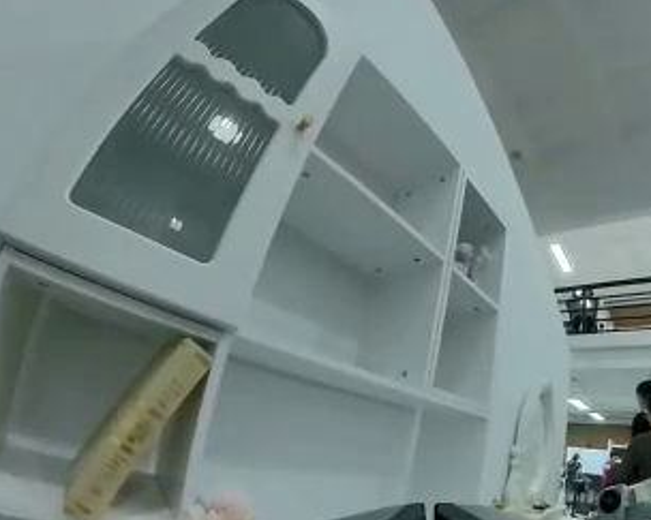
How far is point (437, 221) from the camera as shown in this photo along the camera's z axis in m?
0.828

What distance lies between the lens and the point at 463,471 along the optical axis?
705mm

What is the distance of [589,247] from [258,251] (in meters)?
6.639

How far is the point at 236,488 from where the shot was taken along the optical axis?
579 mm

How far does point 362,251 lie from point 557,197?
5483 mm

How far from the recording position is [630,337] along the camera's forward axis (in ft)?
9.008

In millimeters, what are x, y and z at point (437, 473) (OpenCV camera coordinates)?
(303, 620, 763)

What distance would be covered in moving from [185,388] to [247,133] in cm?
35.6

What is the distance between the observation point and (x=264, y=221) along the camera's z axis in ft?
1.566

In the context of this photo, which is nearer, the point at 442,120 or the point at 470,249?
the point at 470,249

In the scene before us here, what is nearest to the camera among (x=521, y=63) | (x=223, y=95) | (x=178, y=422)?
(x=178, y=422)

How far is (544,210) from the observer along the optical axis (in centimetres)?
487.6

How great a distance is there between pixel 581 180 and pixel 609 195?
520 millimetres

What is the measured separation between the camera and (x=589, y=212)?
4.259 metres

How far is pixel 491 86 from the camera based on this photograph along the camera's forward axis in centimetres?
427.1

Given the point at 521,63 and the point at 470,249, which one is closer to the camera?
the point at 470,249

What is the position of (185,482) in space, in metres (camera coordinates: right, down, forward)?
(-0.188, 0.253, 0.338)

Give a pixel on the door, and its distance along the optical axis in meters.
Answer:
(202, 127), 0.464 meters
